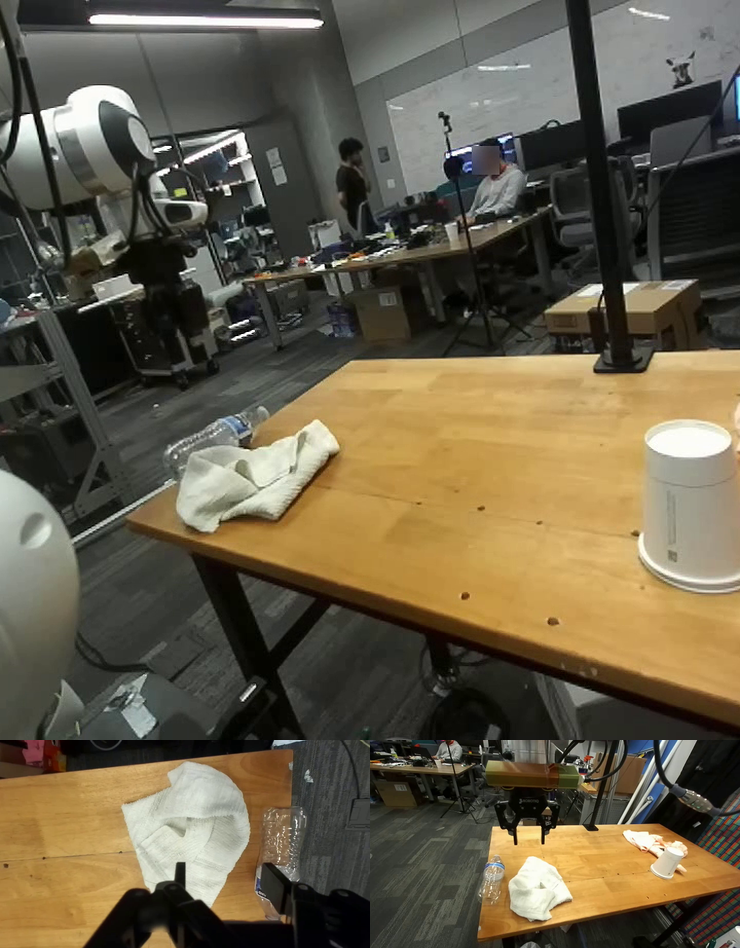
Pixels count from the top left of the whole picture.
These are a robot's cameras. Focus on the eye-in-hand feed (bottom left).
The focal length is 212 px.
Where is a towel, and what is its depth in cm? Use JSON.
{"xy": [205, 795], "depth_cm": 30.7}
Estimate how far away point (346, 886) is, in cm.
139.9
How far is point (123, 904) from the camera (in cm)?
10.5
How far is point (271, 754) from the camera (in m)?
0.339
